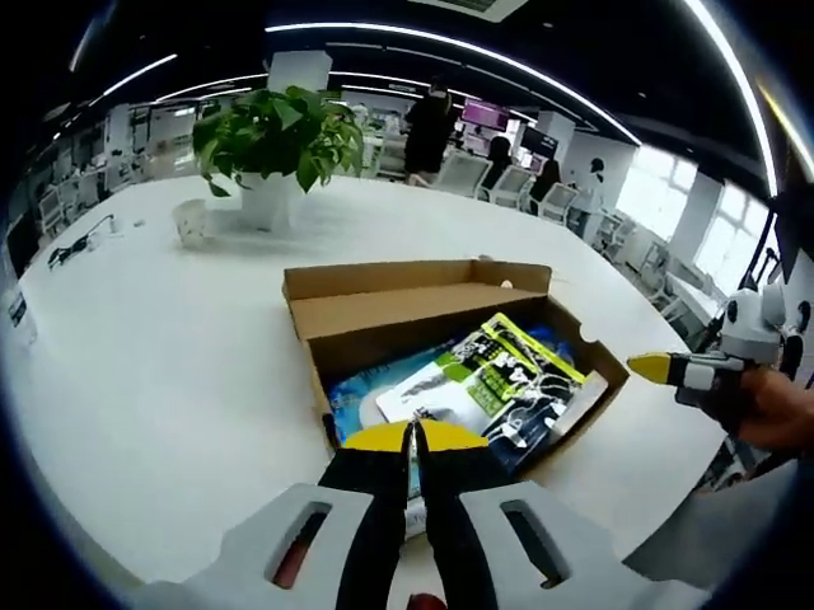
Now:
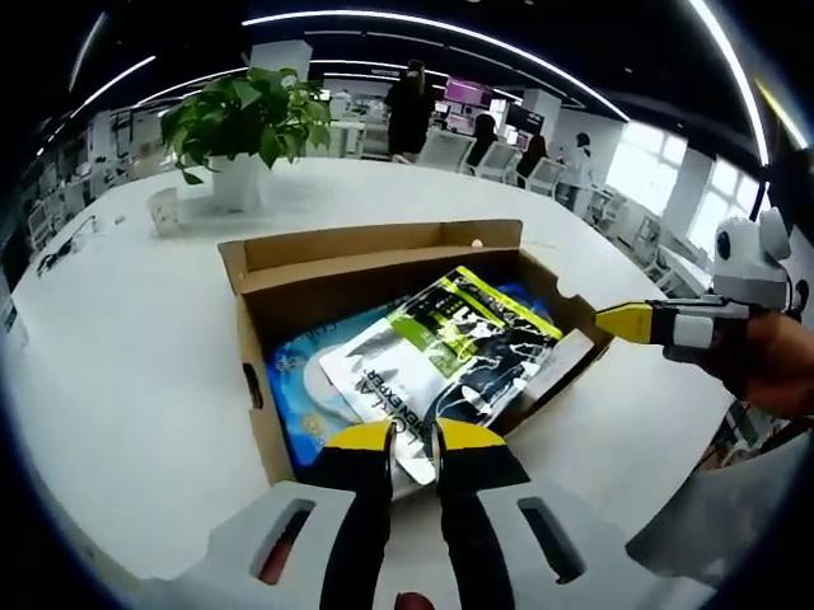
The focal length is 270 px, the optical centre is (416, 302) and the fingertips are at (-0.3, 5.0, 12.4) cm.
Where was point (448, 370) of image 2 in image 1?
[491, 410]
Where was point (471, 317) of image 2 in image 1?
[509, 362]
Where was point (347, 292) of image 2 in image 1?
[398, 334]
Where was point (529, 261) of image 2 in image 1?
[556, 306]
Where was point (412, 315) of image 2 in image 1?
[460, 361]
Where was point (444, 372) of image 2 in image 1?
[488, 412]
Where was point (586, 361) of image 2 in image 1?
[603, 399]
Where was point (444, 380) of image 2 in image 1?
[488, 419]
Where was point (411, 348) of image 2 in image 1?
[459, 390]
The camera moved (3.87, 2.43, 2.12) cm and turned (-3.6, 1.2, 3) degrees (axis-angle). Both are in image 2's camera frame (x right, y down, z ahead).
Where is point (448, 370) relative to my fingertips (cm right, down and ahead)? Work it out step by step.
In image 1: (491, 410)
Lens distortion: too large to triangulate
Depth: about 18.7 cm
Right of the camera = (x - centre x) * depth / focal length = (448 - 416) * 18.7 / 270 = 2.2 cm
Down from the camera = (y - centre y) * depth / focal length = (370 - 302) * 18.7 / 270 = 4.7 cm
Offset = (right, down, depth) - fingertips = (2.2, 4.7, 18.7) - (-0.3, 5.0, 12.4) = (2.5, -0.3, 6.3) cm
Would closing now pinch that exact spot? no
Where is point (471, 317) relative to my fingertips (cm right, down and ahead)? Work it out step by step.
In image 1: (509, 362)
Lens distortion: too large to triangulate
Depth: about 21.8 cm
Right of the camera = (x - centre x) * depth / focal length = (471 - 416) * 21.8 / 270 = 4.4 cm
Down from the camera = (y - centre y) * depth / focal length = (317 - 302) * 21.8 / 270 = 1.2 cm
Offset = (right, down, depth) - fingertips = (4.4, 1.2, 21.8) - (-0.3, 5.0, 12.4) = (4.7, -3.8, 9.4) cm
Would closing now pinch that exact spot? no
